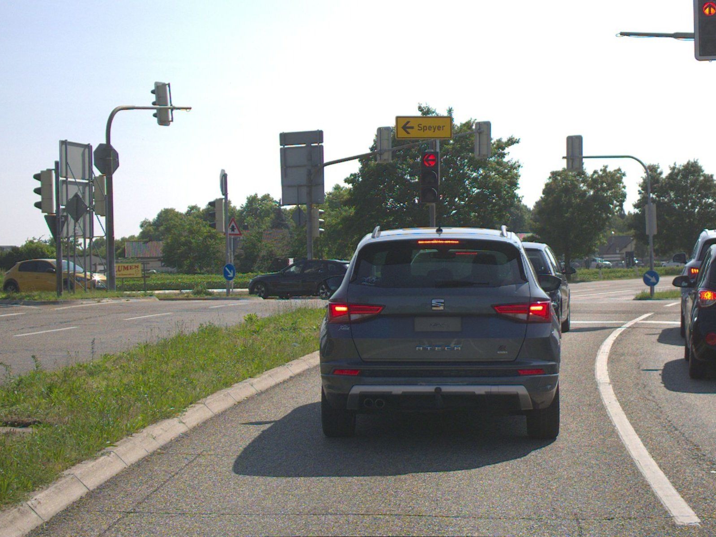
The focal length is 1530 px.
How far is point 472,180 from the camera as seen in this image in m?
74.2

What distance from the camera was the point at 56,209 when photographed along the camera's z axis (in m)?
40.3

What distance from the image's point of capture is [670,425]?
1257 centimetres

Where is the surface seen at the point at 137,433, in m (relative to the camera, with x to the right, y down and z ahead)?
(-1.58, 1.17, 10.98)

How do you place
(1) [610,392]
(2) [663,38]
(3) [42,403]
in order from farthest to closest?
(2) [663,38] → (1) [610,392] → (3) [42,403]

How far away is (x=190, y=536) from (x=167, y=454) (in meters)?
3.03

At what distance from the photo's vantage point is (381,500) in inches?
351

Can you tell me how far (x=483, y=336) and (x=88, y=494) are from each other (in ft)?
10.6

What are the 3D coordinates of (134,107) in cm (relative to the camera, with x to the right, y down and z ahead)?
(-653, -467, 4487)

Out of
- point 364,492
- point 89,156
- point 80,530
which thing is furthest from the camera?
point 89,156

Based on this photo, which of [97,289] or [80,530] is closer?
[80,530]

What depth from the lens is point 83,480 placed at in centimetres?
914

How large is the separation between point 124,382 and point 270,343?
6.18 metres

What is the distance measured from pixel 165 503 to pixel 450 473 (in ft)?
6.92

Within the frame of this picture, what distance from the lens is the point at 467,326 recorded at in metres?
10.9

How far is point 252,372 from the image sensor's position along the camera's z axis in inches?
608

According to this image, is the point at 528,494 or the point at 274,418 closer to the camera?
the point at 528,494

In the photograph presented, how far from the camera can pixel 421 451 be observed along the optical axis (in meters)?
11.1

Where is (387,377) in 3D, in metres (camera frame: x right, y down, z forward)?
(0.21, 0.76, 10.85)

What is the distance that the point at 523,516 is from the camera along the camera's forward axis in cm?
843

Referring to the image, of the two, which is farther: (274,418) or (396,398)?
(274,418)

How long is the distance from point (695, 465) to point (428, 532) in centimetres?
298

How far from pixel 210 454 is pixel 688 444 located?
353 centimetres
